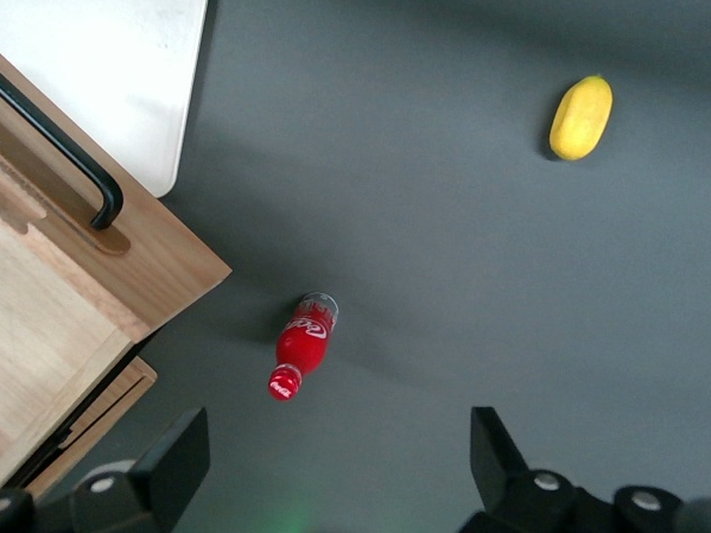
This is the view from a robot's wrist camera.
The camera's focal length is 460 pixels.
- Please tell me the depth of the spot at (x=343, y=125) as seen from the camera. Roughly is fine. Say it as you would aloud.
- fifty-three centimetres
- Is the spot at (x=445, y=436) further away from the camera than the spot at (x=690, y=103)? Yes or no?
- yes
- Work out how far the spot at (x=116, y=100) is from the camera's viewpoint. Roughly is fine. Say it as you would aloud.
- fifty-four centimetres
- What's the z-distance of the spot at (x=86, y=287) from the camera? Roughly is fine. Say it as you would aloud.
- twenty-six centimetres
